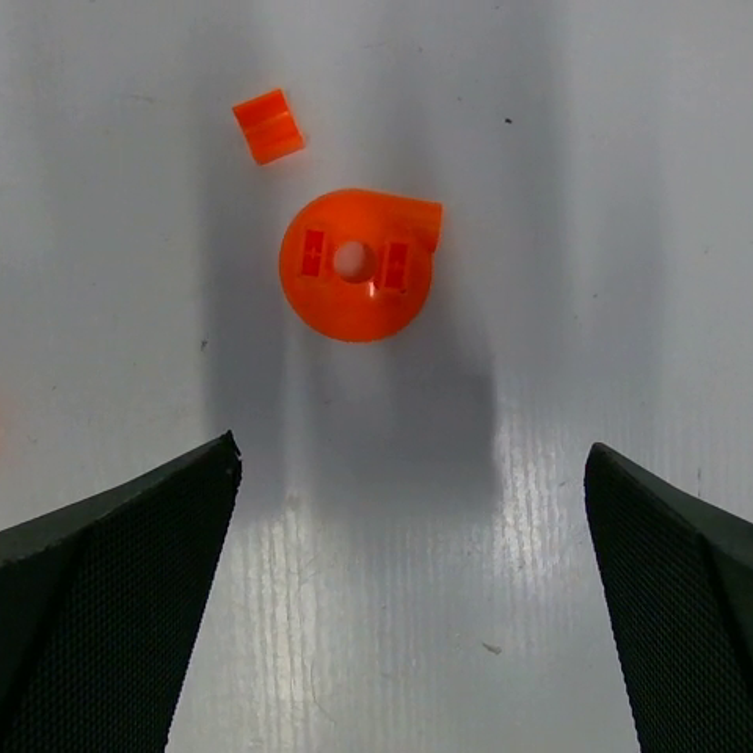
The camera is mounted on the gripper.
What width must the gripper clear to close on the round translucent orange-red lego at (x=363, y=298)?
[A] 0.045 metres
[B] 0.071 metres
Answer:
A
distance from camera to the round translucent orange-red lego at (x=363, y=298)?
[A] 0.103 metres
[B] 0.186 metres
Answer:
B
